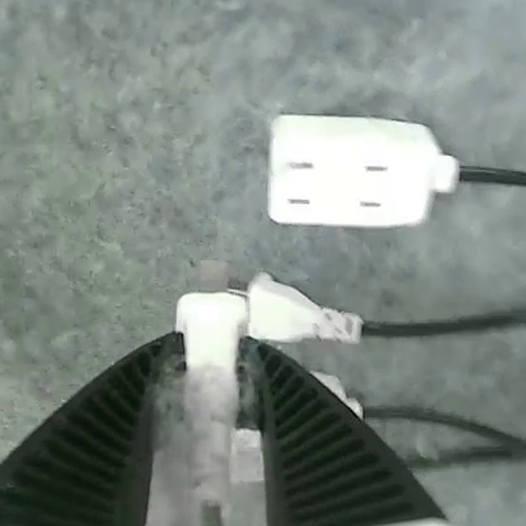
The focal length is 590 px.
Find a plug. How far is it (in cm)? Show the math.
Pixel: (351, 172)
Opposite edges: (270, 168), (458, 176)
Size in pixels = √((458 − 270)² + (176 − 168)²) = 188 px
Actual size ≈ 6.2 cm
Distance from the camera = focal length × actual size ÷ size in pixels = 590 × 6.2 ÷ 188 = 19.5 cm
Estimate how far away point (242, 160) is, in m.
0.199
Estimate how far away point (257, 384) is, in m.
0.120
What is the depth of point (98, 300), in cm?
22.8
